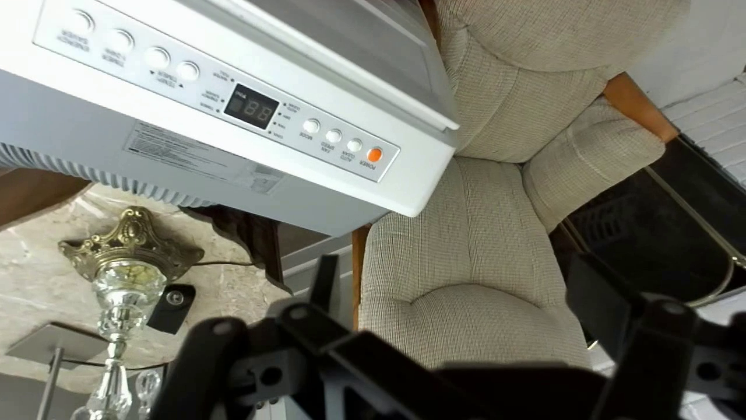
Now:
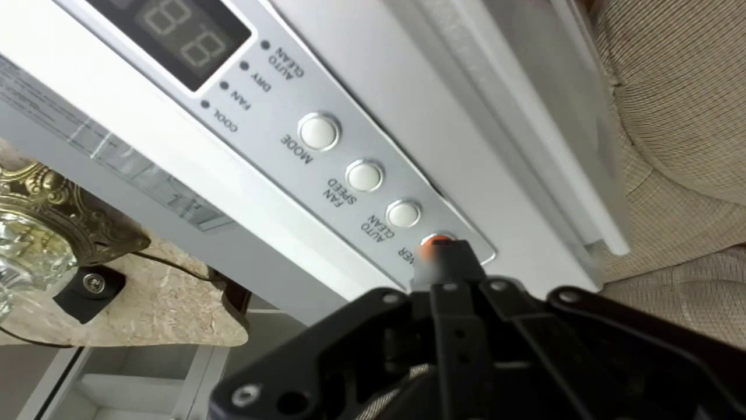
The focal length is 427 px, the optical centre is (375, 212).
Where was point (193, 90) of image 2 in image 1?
[264, 128]
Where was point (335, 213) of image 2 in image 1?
[328, 155]
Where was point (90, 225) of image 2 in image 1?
[166, 251]
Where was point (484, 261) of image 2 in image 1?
[396, 154]
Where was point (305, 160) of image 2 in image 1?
[310, 138]
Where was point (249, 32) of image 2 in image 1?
[278, 102]
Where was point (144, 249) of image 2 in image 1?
[201, 259]
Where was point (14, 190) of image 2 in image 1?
[113, 245]
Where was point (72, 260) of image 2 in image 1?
[164, 278]
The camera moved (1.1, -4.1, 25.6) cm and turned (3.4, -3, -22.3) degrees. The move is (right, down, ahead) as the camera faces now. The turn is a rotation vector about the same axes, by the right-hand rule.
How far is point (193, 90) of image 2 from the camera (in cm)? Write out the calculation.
Same point in image 1: (264, 128)
Lens distortion: small
With the camera's turn undone = (264, 128) rotated by (-3.4, 3, 22.3) degrees = (323, 123)
Parallax in x = 323 - 193 = 130 px
Pixels from centre = 323 - 375 = -52 px
Depth = (focal length * move right - pixels from centre * move ahead) / parallax = (427 * 1.1 - (-52) * 25.6) / 130 = (469.7 - (-1331.2)) / 130 = 1800.9 / 130 = 13.9 cm
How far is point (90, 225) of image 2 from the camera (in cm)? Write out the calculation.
Same point in image 1: (166, 251)
Lens distortion: small
With the camera's turn undone = (166, 251) rotated by (-3.4, 3, 22.3) degrees = (188, 198)
Parallax in x = 188 - 90 = 98 px
Pixels from centre = 188 - 375 = -187 px
Depth = (focal length * move right - pixels from centre * move ahead) / parallax = (427 * 1.1 - (-187) * 25.6) / 98 = (469.7 - (-4787.2)) / 98 = 5256.9 / 98 = 53.6 cm
